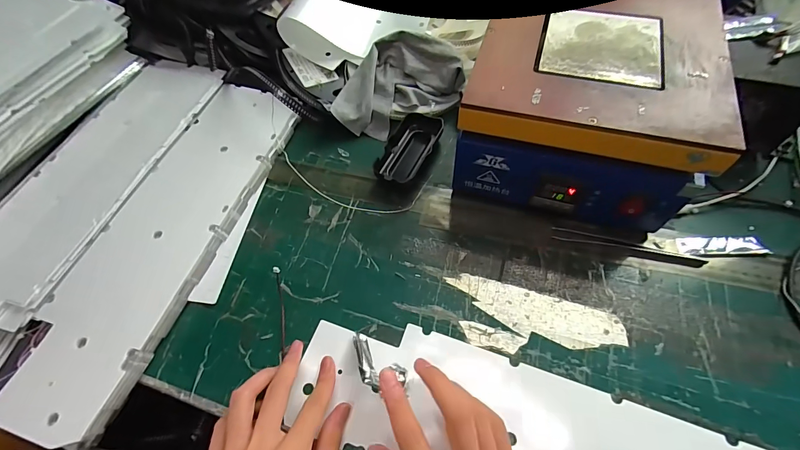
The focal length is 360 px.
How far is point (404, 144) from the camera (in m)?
0.442
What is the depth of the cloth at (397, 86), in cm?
47.0
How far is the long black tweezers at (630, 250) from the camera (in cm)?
37.7
